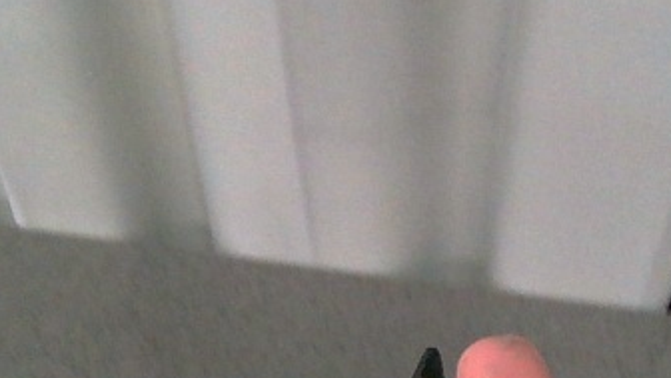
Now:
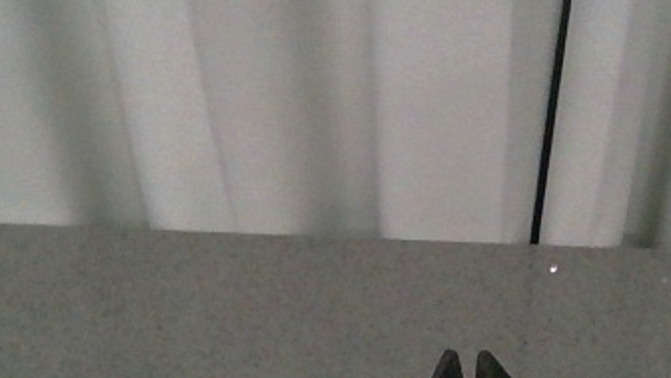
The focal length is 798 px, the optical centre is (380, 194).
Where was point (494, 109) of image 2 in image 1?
[662, 159]
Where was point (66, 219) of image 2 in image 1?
[115, 232]
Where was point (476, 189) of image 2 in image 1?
[620, 246]
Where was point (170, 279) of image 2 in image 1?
[237, 329]
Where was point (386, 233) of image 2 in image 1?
[500, 284]
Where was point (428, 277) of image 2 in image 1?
[552, 353]
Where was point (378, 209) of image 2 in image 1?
[493, 254]
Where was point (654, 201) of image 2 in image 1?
out of view
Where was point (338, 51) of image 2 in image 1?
[462, 62]
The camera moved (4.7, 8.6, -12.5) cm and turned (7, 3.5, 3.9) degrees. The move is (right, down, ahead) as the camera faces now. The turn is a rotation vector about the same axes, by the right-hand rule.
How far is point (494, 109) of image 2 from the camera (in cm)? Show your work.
Same point in image 1: (662, 159)
Lens distortion: small
Corrected for the turn = (662, 159) rotated by (-7, -3.5, -3.9) degrees = (609, 239)
Parallax in y = 239 - 109 = 130 px
Pixels from centre = 239 - 194 = 45 px
Depth = (focal length * move down - pixels from centre * move ahead) / parallax = (798 * 8.6 - 45 * (-12.5)) / 130 = (6862.8 - (-562.5)) / 130 = 7425.3 / 130 = 57.1 cm
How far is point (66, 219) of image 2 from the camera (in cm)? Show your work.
Same point in image 1: (115, 232)
Lens distortion: small
Corrected for the turn = (115, 232) rotated by (-7, -3.5, -3.9) degrees = (62, 353)
Parallax in y = 353 - 219 = 134 px
Pixels from centre = 353 - 194 = 159 px
Depth = (focal length * move down - pixels from centre * move ahead) / parallax = (798 * 8.6 - 159 * (-12.5)) / 134 = (6862.8 - (-1987.5)) / 134 = 8850.3 / 134 = 66.0 cm
